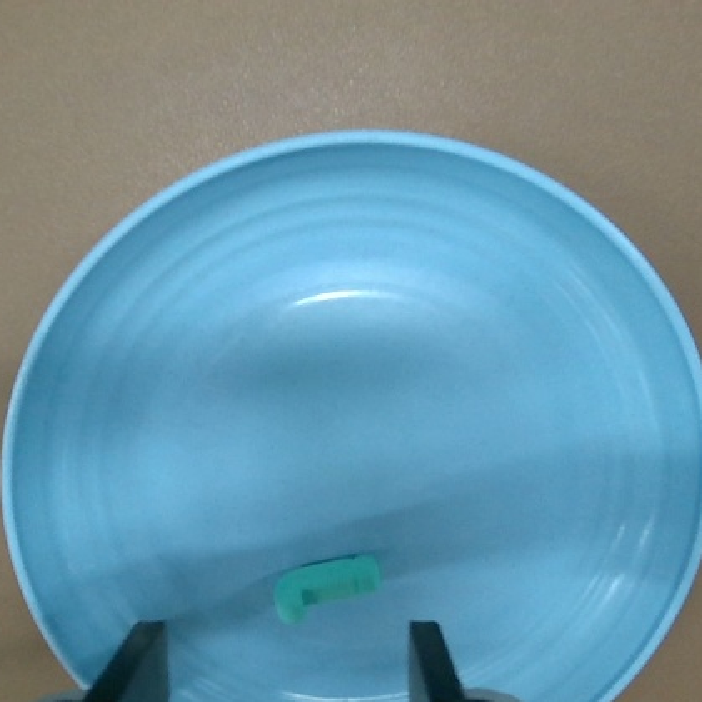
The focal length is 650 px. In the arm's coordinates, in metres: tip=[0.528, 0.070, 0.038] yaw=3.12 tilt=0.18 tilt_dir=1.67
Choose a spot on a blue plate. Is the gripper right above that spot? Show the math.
Blue plate: at (376, 342)
Going straight down, the gripper lands at: (289, 590)
Gap right in the image ~ 0.026 m
Gap up in the image ~ 0.072 m
Image right, in the arm's axes = (cos(yaw), sin(yaw)) = (cos(3.12), sin(3.12)) = (-1.000, 0.022)
Image up, in the arm's axes = (-sin(yaw), cos(yaw)) = (-0.022, -1.000)
Move = gap right * image right + gap up * image up = 0.026 * (-1.000, 0.022) + 0.072 * (-0.022, -1.000) = (-0.028, -0.071) m
Goal = tip + move = (0.528, 0.070) + (-0.028, -0.071) = (0.500, -0.001) m
Distance to move = sqrt((-0.028)**2 + (-0.071)**2) = 0.076 m
Lined up (within 0.02 m)? 0.076 >= 0.02, so no
